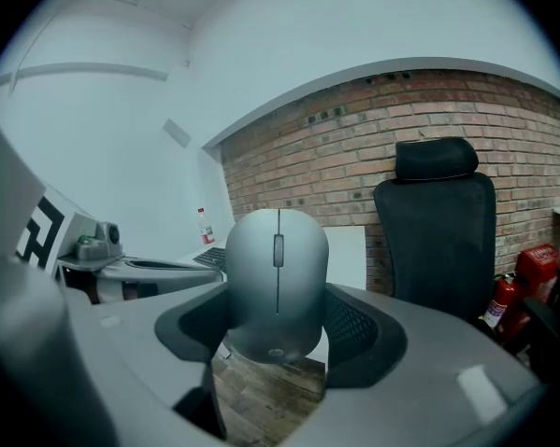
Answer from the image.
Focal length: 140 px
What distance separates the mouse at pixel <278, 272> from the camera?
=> about 7.4 centimetres
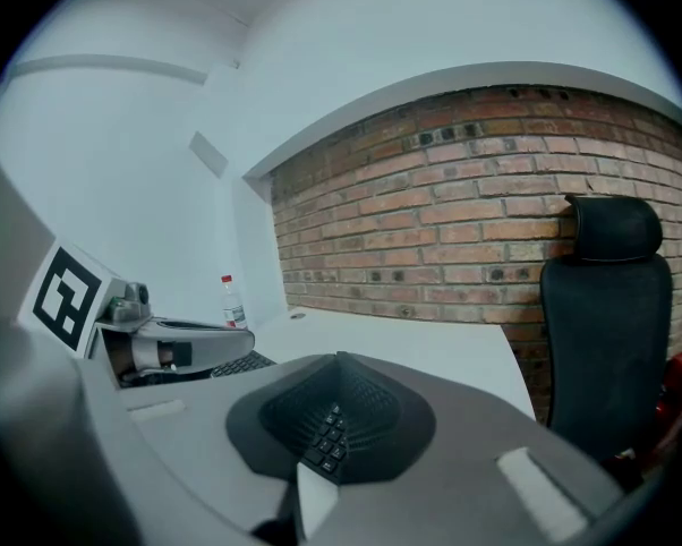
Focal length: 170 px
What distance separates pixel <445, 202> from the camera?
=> about 42.2 centimetres
